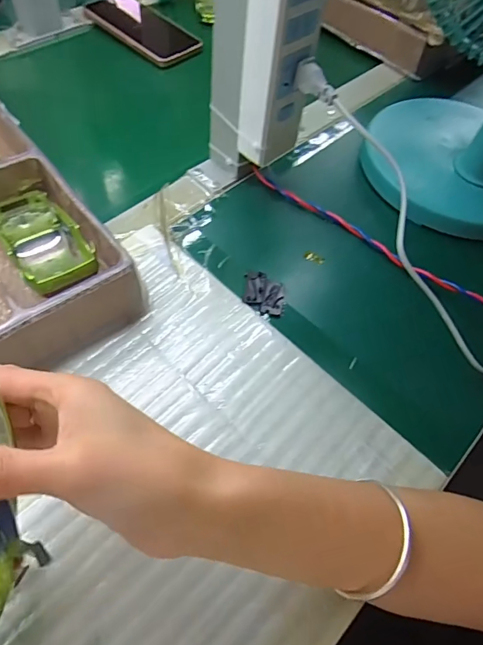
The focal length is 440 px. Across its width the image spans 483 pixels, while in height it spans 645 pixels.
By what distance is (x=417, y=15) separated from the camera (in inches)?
20.83

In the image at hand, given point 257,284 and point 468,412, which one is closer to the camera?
point 468,412

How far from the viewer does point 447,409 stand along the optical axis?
0.32m

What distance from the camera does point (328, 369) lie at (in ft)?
1.11

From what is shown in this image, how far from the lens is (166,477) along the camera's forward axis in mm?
171

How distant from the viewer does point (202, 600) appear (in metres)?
0.25

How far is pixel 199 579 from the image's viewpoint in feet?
0.84

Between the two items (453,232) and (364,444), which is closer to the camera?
(364,444)

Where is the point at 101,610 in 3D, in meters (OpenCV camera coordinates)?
(-0.078, 0.160, 0.247)

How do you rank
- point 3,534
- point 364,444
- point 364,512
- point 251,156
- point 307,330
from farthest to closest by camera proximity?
point 251,156
point 307,330
point 364,444
point 364,512
point 3,534

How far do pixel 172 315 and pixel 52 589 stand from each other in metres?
0.19

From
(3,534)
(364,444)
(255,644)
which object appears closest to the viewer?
(3,534)

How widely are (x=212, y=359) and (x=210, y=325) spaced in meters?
0.03

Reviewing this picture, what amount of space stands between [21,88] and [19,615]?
2.030ft

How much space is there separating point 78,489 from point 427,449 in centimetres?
23.9

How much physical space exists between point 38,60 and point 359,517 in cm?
65.9

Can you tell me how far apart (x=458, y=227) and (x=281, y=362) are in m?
0.23

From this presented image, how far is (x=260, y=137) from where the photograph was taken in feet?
1.23

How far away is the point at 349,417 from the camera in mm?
314

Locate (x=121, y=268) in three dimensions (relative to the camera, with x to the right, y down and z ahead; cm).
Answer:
(-8.3, -3.8, 30.9)

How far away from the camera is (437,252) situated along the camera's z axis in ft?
1.44

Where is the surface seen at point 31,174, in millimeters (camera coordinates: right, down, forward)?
(-175, -123, 370)

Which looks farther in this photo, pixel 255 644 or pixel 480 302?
pixel 480 302
